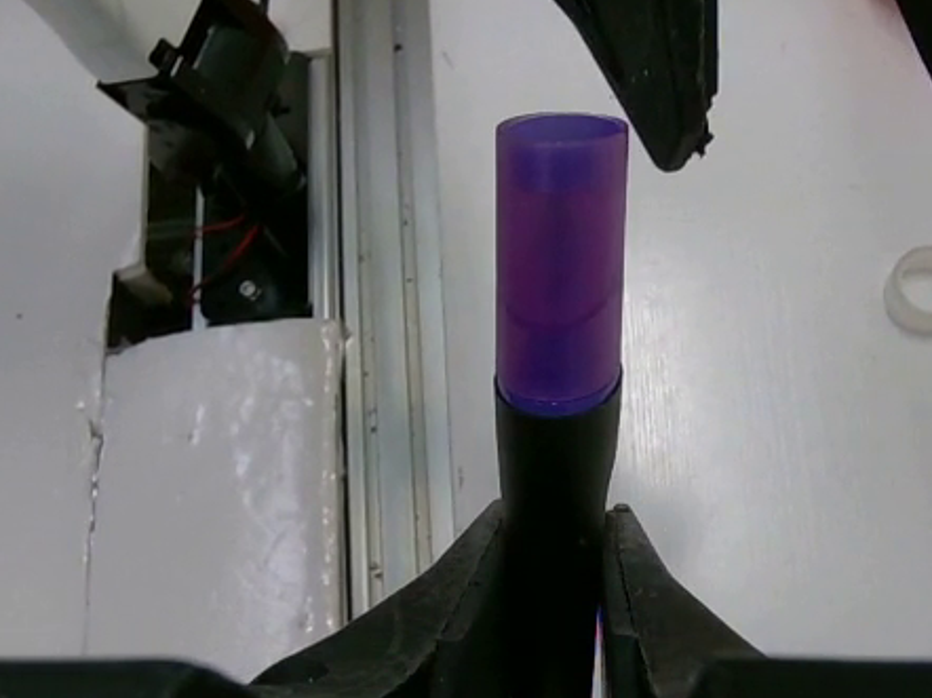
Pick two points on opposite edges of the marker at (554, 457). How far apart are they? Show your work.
Real size ≈ 1.5 cm
Endpoints: (500, 457), (611, 459)
Size in the image = sqrt((611 - 500)^2 + (459 - 457)^2) = 111 px
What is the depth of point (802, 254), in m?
0.53
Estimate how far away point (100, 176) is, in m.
0.56
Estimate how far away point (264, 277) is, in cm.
52.7
